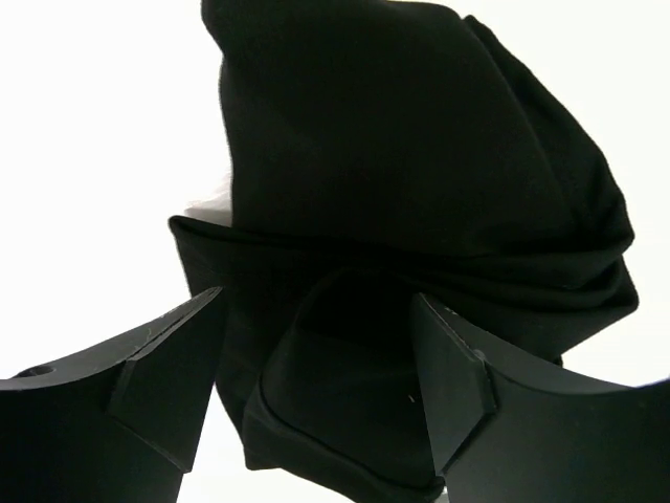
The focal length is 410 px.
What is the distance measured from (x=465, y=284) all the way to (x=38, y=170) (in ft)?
0.589

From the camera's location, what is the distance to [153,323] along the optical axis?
0.108 meters

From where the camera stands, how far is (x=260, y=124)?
0.159 m

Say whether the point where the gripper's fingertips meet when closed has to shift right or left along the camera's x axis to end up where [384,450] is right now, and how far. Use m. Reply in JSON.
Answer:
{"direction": "right", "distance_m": 0.028}

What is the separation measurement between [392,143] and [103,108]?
0.113 metres

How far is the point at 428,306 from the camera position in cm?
12.9

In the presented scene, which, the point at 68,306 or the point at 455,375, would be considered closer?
the point at 455,375

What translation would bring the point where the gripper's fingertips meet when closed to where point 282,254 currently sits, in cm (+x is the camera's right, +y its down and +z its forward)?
(-1.5, -1.7, 1.5)

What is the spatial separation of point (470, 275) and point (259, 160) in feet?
0.317

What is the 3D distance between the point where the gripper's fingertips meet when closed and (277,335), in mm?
40

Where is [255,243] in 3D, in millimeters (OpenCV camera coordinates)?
(-32, -5, 164)

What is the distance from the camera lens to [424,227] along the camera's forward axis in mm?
162

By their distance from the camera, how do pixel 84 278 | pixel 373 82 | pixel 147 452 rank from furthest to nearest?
pixel 84 278 → pixel 373 82 → pixel 147 452

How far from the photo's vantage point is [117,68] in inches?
6.07

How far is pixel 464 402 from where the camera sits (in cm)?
9.3

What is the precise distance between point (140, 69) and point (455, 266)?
0.145 metres

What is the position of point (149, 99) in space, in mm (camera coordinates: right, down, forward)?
(-73, -62, 160)

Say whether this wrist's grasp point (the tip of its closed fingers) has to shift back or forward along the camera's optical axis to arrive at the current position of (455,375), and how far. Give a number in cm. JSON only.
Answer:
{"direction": "back", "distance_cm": 5.1}

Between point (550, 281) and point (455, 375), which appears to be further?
point (550, 281)

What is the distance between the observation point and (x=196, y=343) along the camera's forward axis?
120mm

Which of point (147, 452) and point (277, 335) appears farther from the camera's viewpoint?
point (277, 335)

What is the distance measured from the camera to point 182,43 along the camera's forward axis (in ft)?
0.500

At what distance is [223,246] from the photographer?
6.54 inches

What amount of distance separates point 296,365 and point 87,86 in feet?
0.448

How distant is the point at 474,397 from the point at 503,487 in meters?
0.017

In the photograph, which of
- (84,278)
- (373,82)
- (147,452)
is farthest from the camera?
(84,278)

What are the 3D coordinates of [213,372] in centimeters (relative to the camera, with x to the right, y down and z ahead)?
(-4.1, 3.9, 13.8)
